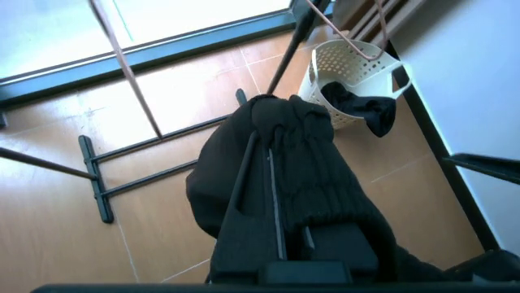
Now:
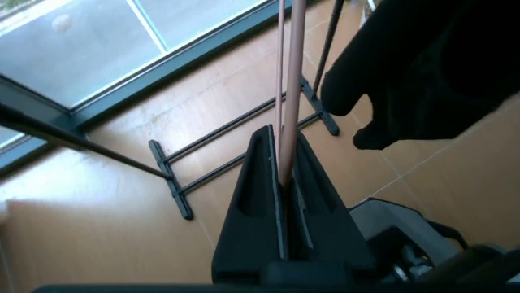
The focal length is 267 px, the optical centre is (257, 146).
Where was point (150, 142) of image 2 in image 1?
[81, 136]
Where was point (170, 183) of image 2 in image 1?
[94, 183]
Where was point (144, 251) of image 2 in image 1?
[51, 250]
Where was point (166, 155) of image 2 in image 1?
[96, 154]
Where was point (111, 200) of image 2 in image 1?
[22, 191]
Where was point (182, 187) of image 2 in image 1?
[107, 190]
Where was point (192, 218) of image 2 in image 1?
[111, 223]
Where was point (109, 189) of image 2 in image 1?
[22, 178]
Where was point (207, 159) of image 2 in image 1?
[140, 165]
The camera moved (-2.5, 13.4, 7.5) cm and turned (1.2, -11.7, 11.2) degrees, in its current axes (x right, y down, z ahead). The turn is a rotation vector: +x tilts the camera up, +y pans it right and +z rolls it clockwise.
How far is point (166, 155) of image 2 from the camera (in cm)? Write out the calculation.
Match in image 1: (96, 154)
Lens distortion: small
Corrected for the turn = (96, 154) rotated by (-1.2, 11.7, -11.2) degrees = (167, 182)
Disparity in y = 182 - 155 = 27 px
Pixels from centre = 182 - 146 = 36 px
Depth = (focal length · move down - pixels from centre · move ahead) / disparity = (267 · 13.4 - 36 · 7.5) / 27 = (3577.8 - 270) / 27 = 3307.8 / 27 = 122.5 cm
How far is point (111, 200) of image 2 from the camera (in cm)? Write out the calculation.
Match in image 1: (22, 191)
Lens distortion: small
Corrected for the turn = (22, 191) rotated by (-1.2, 11.7, -11.2) degrees = (115, 225)
Disparity in y = 225 - 200 = 25 px
Pixels from centre = 225 - 146 = 79 px
Depth = (focal length · move down - pixels from centre · move ahead) / disparity = (267 · 13.4 - 79 · 7.5) / 25 = (3577.8 - 592.5) / 25 = 2985.3 / 25 = 119.4 cm
